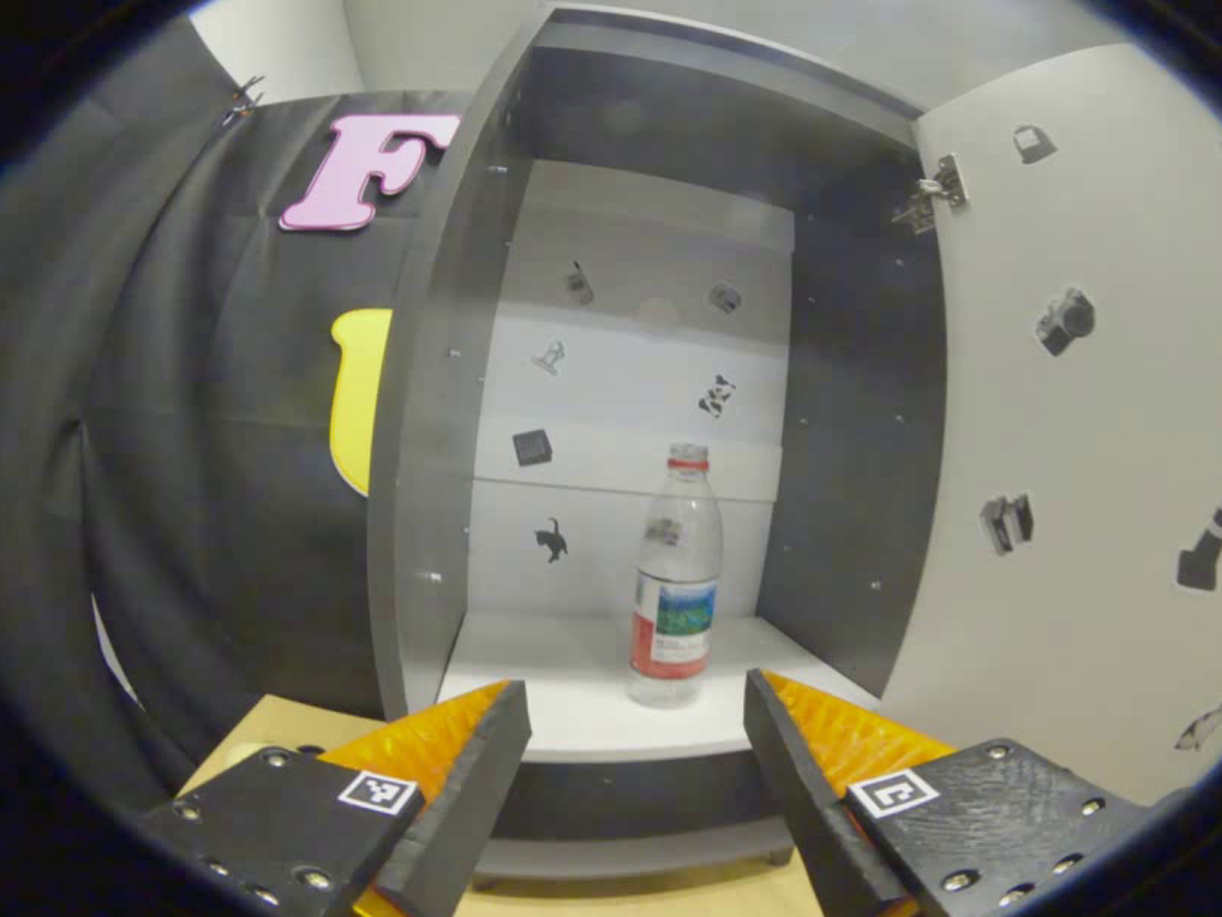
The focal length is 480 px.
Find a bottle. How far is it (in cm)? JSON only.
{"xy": [676, 588], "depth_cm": 34.1}
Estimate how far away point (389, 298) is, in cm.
67.7
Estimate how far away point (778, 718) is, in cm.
11.1
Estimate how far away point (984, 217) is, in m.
0.256
